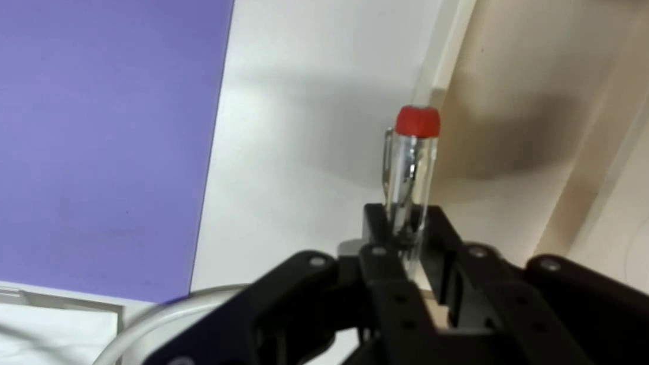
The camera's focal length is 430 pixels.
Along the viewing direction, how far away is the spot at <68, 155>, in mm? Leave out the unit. 193
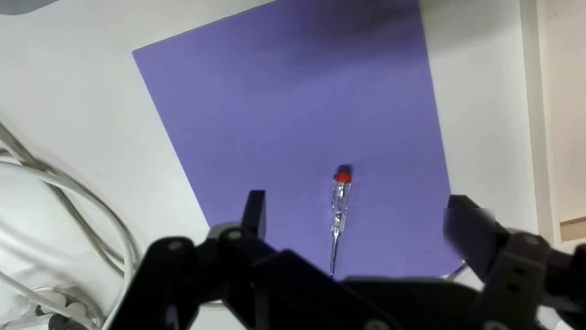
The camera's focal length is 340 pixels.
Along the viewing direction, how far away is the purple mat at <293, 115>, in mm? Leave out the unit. 329
